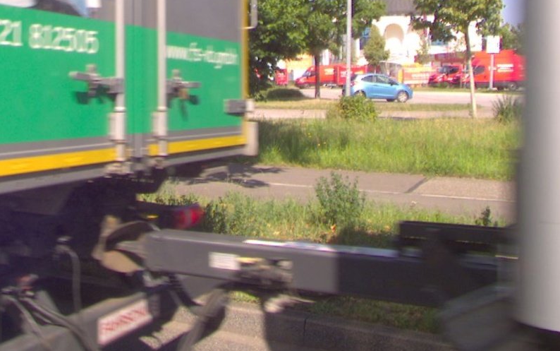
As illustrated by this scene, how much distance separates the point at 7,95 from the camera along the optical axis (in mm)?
2145

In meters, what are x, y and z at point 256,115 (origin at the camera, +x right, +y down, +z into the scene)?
(-0.13, -0.32, 3.99)

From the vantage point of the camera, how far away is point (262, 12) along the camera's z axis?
4036mm

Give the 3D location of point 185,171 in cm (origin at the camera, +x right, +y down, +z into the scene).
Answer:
(-44, -1, 330)

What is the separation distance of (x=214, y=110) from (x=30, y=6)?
1497 mm

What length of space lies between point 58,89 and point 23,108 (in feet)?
0.65

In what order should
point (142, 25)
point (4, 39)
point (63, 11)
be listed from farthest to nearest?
point (142, 25) → point (63, 11) → point (4, 39)

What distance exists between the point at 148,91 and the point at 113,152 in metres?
0.40

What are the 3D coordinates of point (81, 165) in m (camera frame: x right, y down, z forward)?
(-0.75, -0.03, 2.57)

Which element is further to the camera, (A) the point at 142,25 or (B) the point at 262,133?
(B) the point at 262,133

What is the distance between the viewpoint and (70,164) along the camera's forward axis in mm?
2509

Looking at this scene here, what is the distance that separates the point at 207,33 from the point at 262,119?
81 cm

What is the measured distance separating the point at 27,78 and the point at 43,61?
0.11m

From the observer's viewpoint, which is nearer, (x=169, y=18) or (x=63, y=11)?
(x=63, y=11)

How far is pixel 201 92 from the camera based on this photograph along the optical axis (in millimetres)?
3406

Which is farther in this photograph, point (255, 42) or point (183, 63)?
point (255, 42)

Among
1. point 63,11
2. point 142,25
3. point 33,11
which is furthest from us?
point 142,25

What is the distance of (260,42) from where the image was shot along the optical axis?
12.9 ft

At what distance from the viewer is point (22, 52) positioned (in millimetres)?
2196

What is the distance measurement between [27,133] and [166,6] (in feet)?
3.63

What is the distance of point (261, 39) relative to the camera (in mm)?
4003

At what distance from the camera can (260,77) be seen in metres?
4.00

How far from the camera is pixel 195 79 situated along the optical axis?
331cm
